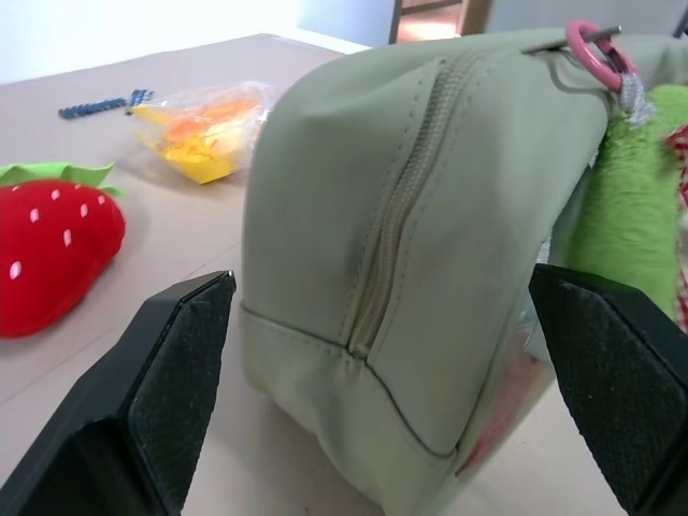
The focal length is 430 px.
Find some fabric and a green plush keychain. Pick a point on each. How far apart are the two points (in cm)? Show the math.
Fabric: pixel (60, 226), depth ≈ 21.2 cm
Green plush keychain: pixel (627, 226), depth ≈ 8.9 cm
Offset in the image plane ≈ 20.2 cm
Depth offset = 21.2 - 8.9 = 12.3 cm
Distance = √(offset in the image plane² + depth offset²) = √(20.2² + 12.3²) = 23.7 cm
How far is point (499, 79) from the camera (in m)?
0.088
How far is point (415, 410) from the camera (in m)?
0.110
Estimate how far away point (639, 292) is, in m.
0.075
